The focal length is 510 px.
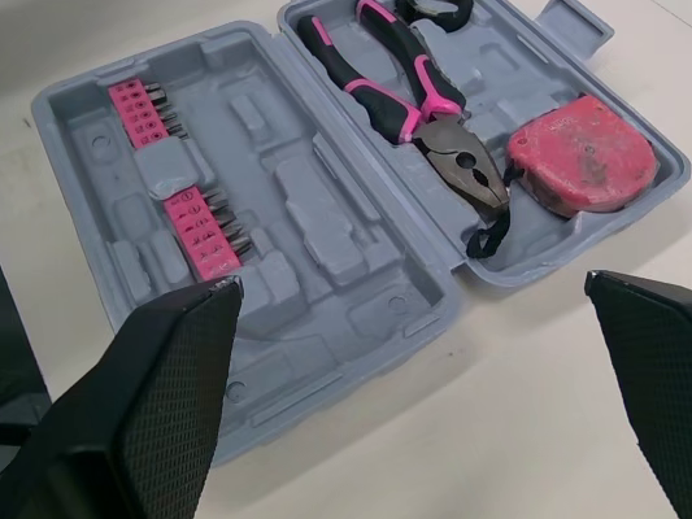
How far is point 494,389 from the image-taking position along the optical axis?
193mm

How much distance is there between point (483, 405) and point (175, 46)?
0.225m

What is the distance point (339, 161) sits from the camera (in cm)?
23.6

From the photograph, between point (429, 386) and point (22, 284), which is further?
point (22, 284)

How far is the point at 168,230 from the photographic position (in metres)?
0.220

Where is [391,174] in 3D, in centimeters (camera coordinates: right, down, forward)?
(2.0, -3.8, 23.0)

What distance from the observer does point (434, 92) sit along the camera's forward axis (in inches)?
9.85

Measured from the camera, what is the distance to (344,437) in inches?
7.32

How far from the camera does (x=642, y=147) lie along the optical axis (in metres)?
0.227

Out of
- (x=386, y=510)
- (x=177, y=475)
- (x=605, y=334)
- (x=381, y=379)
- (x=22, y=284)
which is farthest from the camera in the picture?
(x=22, y=284)

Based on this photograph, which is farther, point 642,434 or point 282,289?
point 282,289

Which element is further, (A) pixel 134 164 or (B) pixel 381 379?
(A) pixel 134 164

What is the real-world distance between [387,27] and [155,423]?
257 millimetres

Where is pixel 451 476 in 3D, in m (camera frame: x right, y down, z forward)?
(0.037, 0.076, 0.180)

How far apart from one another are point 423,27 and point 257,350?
195 millimetres

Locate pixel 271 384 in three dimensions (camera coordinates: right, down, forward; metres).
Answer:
(-0.026, 0.044, 0.186)

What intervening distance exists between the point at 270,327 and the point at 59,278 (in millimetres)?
95

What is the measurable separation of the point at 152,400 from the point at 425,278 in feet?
0.493

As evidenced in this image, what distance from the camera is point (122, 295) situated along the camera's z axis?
199 mm

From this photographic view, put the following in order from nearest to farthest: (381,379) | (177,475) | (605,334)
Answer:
(177,475), (605,334), (381,379)

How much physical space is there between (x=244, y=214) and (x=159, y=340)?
161 millimetres

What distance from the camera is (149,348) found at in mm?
68

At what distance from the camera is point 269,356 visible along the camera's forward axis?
19.4 cm
